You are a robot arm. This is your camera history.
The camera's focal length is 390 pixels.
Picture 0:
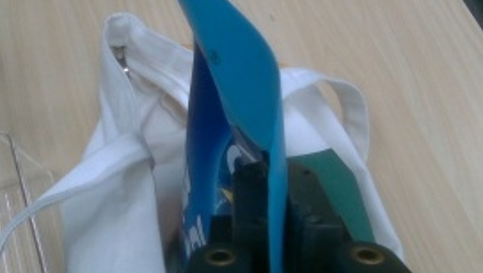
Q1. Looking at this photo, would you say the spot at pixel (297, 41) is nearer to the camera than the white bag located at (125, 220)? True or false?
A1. False

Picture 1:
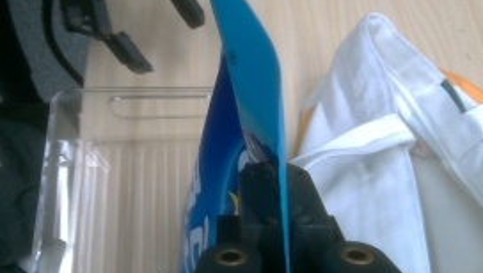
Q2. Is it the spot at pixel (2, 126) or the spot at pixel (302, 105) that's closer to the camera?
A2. spot at pixel (302, 105)

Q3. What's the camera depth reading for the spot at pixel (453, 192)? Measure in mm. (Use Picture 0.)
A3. 336

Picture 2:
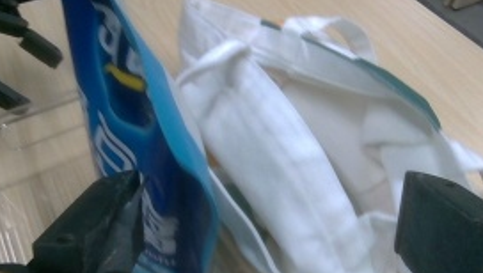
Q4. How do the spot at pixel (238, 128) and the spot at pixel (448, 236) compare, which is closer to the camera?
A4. spot at pixel (448, 236)

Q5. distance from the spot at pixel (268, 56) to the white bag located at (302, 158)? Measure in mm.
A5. 158

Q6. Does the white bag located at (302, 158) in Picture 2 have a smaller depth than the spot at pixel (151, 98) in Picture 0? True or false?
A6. True

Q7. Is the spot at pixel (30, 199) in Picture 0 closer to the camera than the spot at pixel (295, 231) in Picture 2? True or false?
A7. False

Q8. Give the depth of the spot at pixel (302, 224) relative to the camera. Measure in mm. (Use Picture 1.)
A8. 79

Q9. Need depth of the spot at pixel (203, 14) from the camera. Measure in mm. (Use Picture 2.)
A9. 398

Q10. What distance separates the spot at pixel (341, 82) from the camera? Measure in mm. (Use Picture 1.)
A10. 312

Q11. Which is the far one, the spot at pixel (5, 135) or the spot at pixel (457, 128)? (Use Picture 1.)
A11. spot at pixel (5, 135)

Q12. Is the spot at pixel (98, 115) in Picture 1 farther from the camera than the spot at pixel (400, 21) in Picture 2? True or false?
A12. False

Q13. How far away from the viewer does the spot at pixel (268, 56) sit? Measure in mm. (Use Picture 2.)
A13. 376

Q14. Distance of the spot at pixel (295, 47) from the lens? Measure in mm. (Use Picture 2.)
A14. 350

